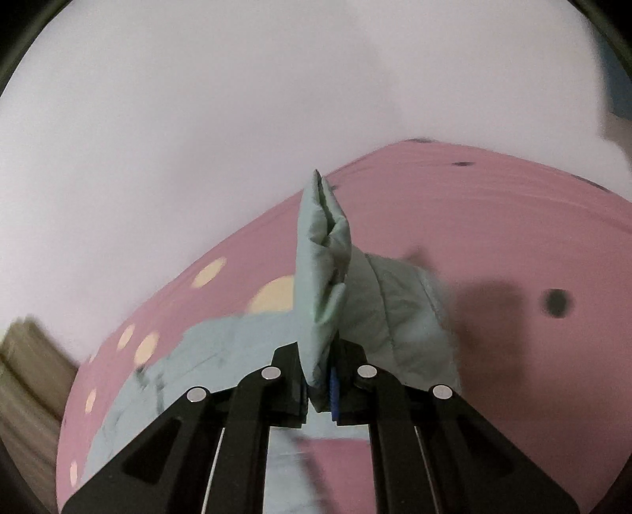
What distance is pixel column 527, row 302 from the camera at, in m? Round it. It's roughly 0.18 meters from the lens.
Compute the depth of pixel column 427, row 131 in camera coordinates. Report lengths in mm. 643 millimeters or so.
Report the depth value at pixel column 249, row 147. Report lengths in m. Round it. Close to 0.59 meters.
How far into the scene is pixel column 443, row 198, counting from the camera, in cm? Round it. About 37 centimeters from the camera.
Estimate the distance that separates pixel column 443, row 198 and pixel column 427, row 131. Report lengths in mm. I'd say 436 millimeters.
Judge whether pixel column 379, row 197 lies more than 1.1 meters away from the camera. no
